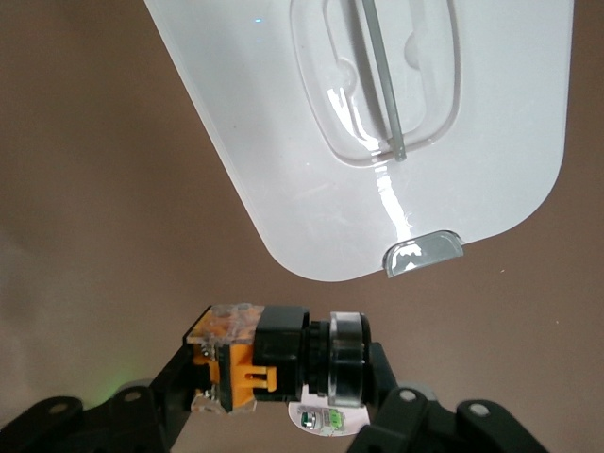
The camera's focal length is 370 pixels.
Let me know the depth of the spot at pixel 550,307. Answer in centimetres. 56.5cm.
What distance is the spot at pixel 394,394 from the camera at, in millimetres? 114mm.
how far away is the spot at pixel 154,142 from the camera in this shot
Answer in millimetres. 394mm.
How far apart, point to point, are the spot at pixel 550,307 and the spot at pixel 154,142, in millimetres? 611mm.
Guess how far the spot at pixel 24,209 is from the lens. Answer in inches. 16.8in.
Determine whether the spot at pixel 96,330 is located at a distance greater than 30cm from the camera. Yes.
